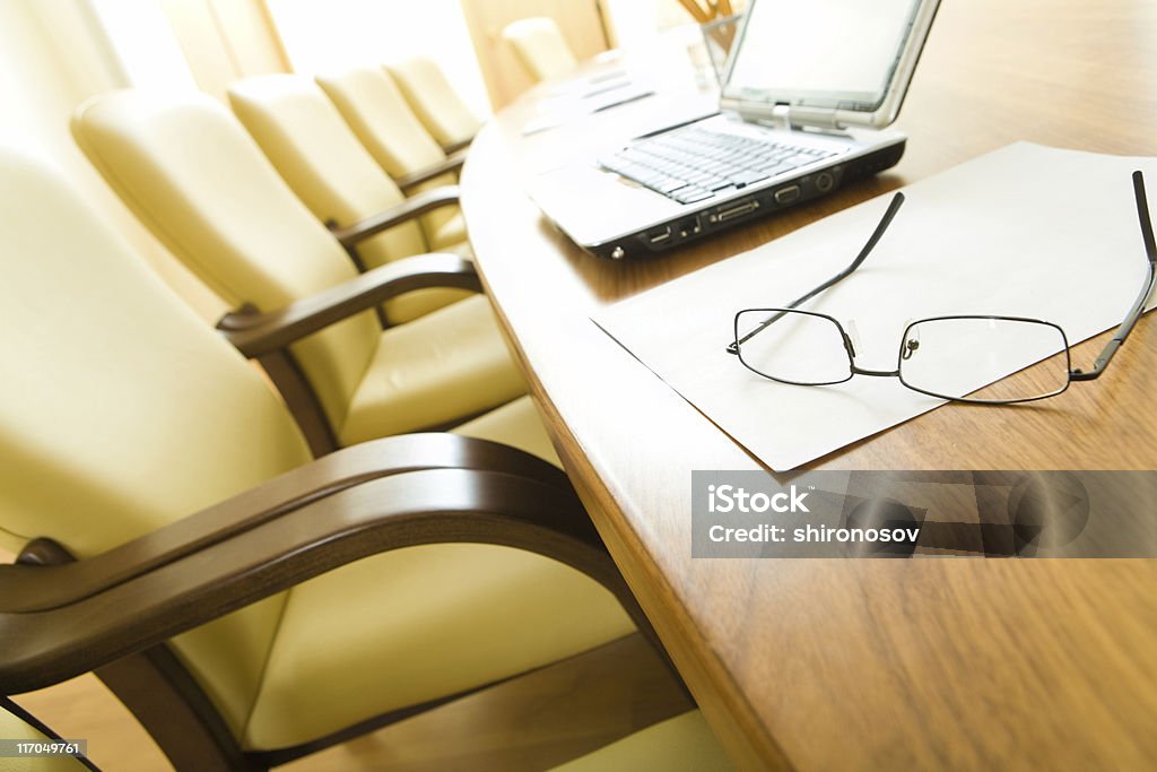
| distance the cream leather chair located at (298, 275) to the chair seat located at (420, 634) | 800 mm |
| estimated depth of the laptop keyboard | 1131 mm |
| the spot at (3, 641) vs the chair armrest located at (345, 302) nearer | the spot at (3, 641) |
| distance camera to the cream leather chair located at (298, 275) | 1666 mm |
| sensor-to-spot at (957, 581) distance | 622 mm |
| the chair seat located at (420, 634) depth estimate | 1065 mm |
